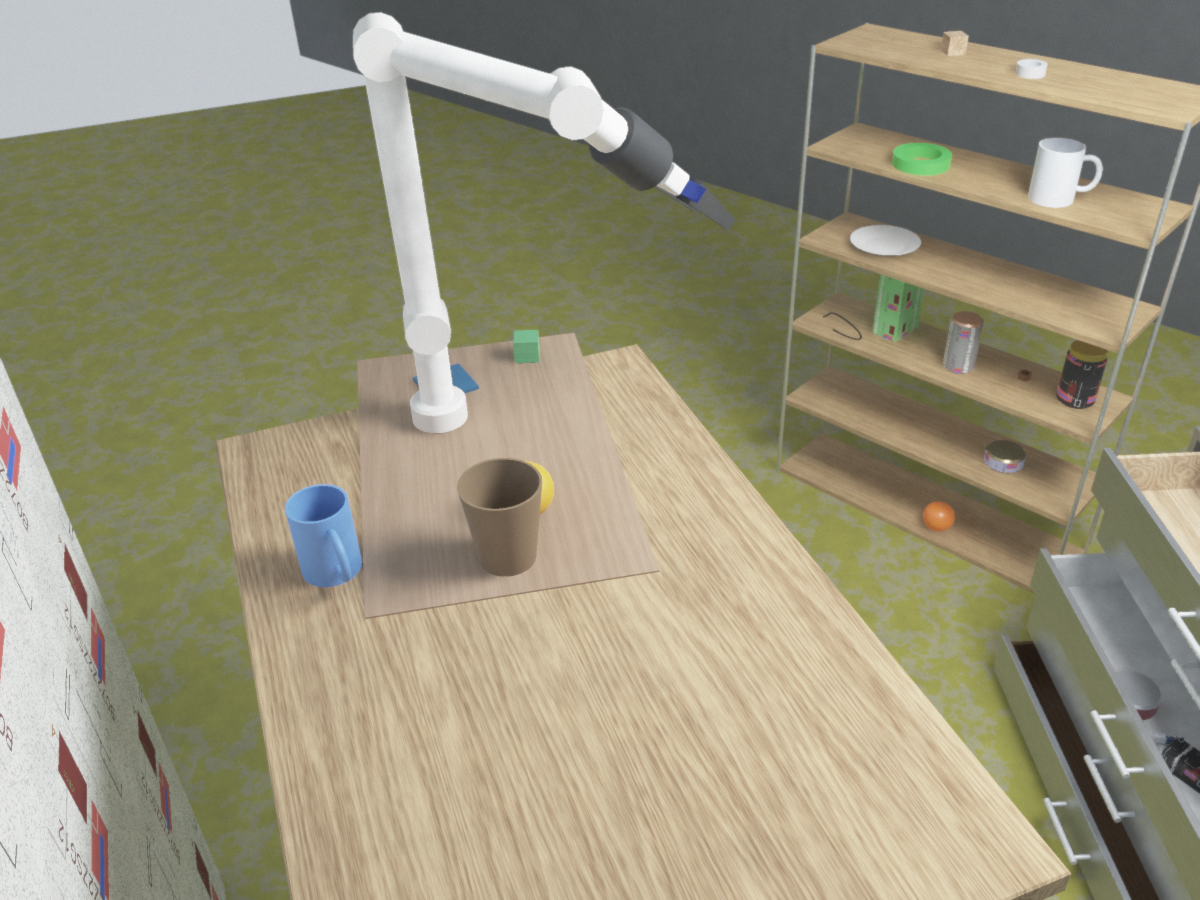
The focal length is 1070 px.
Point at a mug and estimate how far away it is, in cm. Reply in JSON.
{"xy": [324, 539], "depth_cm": 111.8}
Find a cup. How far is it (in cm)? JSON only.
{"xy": [503, 528], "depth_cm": 110.4}
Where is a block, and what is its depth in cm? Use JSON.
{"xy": [526, 346], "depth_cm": 149.1}
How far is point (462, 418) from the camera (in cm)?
138.0
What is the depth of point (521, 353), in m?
1.497
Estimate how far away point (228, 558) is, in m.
2.567
